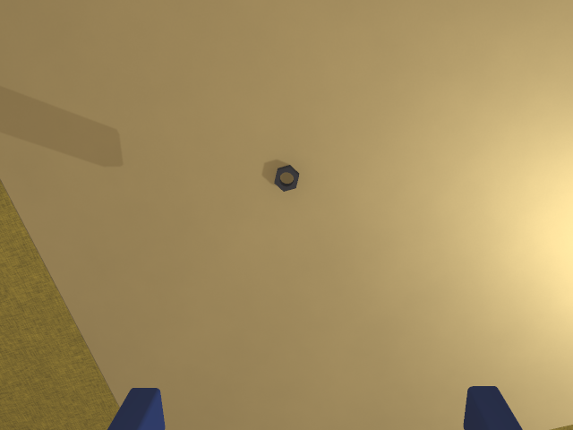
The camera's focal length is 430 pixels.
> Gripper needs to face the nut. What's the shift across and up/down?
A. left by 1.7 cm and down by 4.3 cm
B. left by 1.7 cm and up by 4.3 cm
B.
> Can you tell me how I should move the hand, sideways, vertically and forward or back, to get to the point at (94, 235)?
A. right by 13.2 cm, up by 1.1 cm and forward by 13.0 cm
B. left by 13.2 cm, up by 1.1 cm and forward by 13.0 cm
B.
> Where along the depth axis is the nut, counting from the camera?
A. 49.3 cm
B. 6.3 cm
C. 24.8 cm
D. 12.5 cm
C.
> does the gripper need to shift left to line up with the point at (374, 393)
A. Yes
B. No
B.
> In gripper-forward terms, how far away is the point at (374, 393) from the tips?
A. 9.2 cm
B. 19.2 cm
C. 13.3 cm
C.
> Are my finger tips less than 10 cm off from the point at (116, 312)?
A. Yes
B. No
B.
